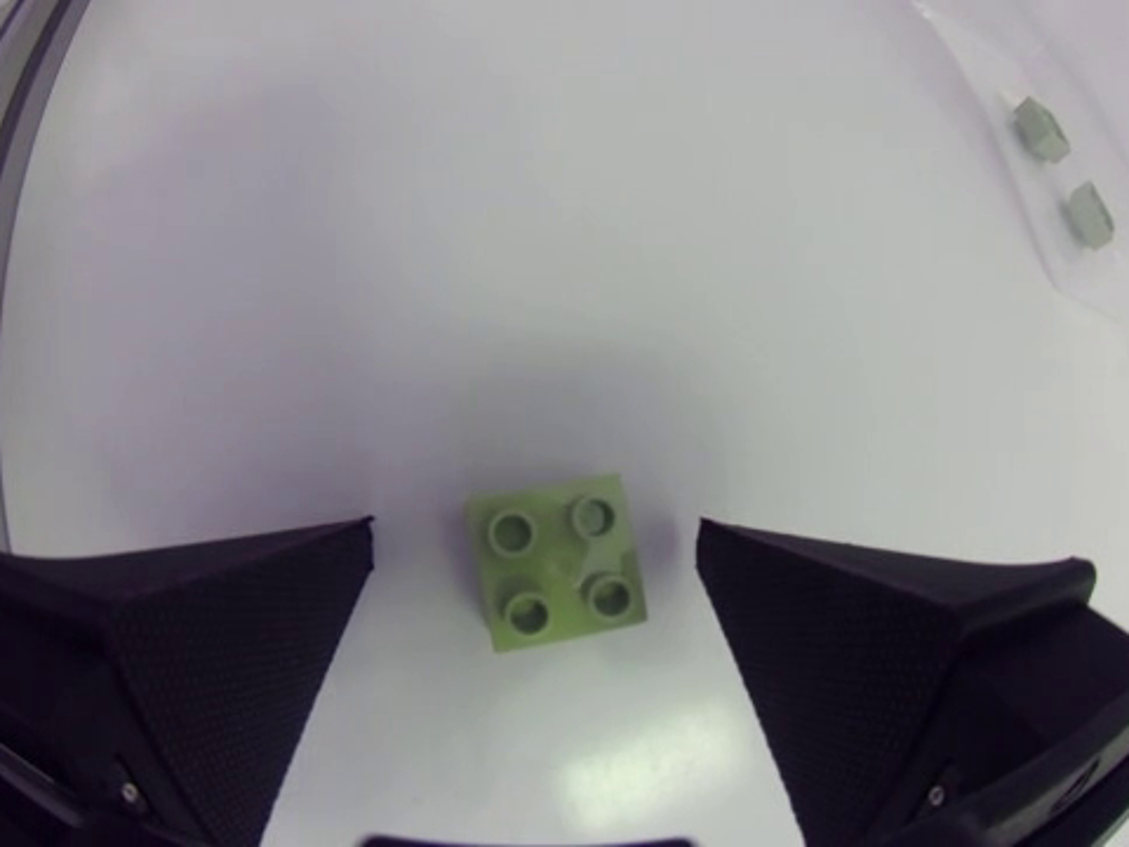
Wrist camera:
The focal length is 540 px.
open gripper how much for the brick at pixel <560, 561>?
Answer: Roughly 0.032 m
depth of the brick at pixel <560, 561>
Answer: Roughly 0.103 m
